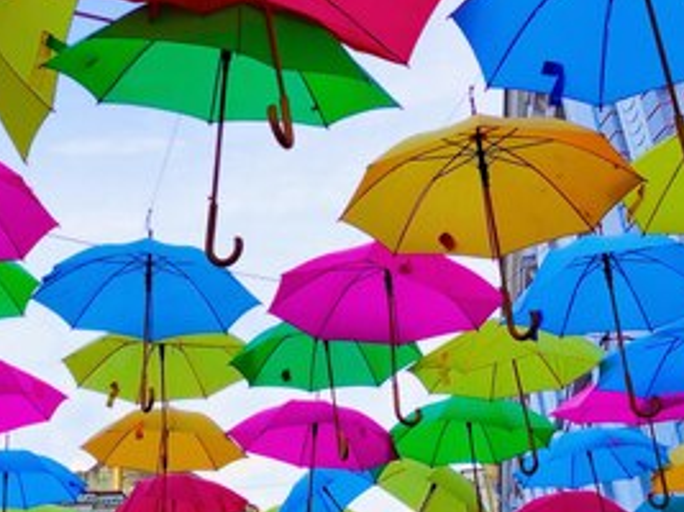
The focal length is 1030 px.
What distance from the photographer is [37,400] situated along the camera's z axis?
9.47 m

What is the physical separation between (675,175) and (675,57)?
1.33 meters

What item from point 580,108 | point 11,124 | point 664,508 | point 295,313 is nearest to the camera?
point 11,124

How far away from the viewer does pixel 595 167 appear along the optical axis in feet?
21.0

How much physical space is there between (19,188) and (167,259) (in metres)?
1.79

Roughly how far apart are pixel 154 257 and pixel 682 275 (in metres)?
4.08

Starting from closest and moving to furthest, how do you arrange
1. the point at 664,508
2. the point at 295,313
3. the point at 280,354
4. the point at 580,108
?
the point at 295,313
the point at 280,354
the point at 664,508
the point at 580,108

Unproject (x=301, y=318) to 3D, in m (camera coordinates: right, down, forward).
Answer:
(-0.33, 0.48, 7.91)

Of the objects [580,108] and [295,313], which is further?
[580,108]

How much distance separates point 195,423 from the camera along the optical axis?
10.3 m

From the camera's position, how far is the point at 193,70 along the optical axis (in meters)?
6.09

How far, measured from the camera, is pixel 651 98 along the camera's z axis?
15953 millimetres

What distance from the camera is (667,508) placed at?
454 inches

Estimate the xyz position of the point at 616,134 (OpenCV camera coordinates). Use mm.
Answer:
(4431, -1989, 17296)

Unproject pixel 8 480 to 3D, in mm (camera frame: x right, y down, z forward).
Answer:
(-3772, 2537, 11382)

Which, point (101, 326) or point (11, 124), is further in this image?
point (101, 326)

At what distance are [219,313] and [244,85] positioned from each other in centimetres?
295

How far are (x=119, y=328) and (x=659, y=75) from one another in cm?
473

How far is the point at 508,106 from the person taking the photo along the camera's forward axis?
71.4ft

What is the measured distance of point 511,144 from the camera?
6421mm

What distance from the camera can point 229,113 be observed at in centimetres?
615

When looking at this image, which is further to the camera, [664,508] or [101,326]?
[664,508]

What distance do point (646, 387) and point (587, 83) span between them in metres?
4.03
